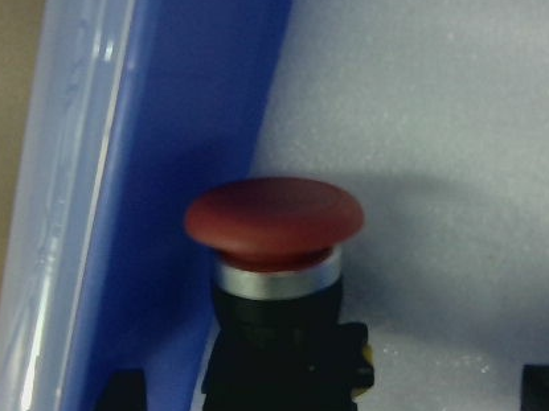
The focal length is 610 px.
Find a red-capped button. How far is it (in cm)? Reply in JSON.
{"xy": [273, 224], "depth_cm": 12.3}
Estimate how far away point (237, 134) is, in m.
0.15
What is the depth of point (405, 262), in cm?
16.0
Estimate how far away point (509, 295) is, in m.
0.16
